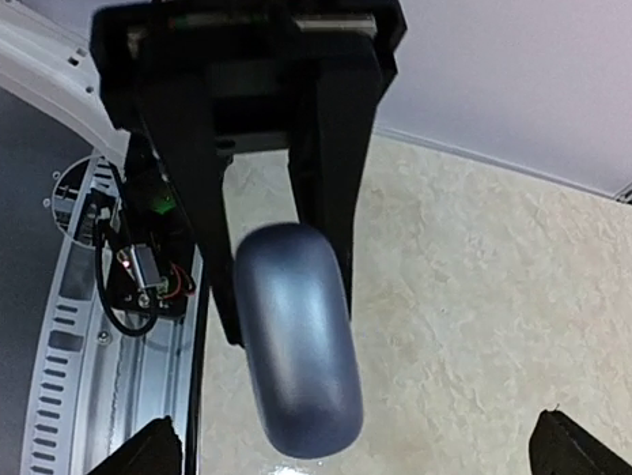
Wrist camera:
the spot at pixel [388, 376] vs the spot at pixel [590, 158], which is further away
the spot at pixel [590, 158]
the spot at pixel [624, 210] vs the spot at pixel [173, 241], which is further away
the spot at pixel [624, 210]
the spot at pixel [585, 445] vs the spot at pixel [491, 317], which is further away
the spot at pixel [491, 317]
Find the distance between the spot at pixel [559, 338] and the camera.
The depth is 19.4 in.
Measure how far the spot at pixel [624, 210] and the spot at pixel [559, 338] are from each other.
About 13.2 in.
